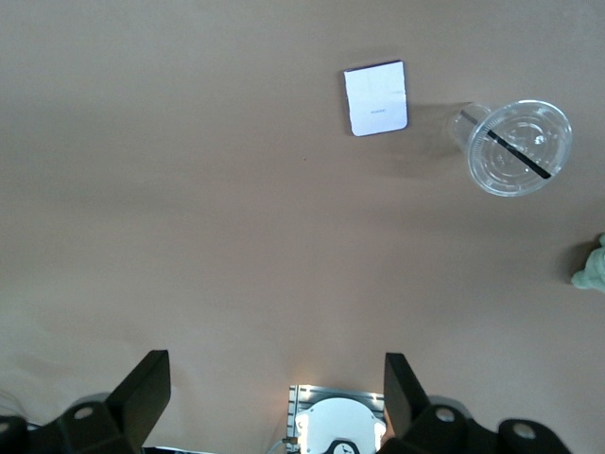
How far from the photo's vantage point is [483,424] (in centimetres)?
73.5

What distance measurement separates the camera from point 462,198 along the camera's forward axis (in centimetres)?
54.0

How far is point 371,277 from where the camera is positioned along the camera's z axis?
0.61 m

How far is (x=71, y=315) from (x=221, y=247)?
35.8 centimetres

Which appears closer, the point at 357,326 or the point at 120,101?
the point at 120,101

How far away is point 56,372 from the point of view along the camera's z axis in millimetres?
783

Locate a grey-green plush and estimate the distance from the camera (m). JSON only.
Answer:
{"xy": [592, 269], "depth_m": 0.532}

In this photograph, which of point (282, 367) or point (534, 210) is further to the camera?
point (282, 367)

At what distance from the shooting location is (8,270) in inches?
26.53

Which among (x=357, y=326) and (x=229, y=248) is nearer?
(x=229, y=248)

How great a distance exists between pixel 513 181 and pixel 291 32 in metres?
0.32

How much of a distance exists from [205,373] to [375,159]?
21.43 inches

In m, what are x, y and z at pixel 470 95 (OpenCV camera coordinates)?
(0.218, -0.176, 0.479)

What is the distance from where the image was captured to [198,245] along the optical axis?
61.4 cm

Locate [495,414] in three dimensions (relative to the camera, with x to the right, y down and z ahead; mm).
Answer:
(380, 371, 722)

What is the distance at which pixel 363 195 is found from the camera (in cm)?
55.1

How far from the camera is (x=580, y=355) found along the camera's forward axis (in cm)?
64.0

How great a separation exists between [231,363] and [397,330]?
13.09 inches
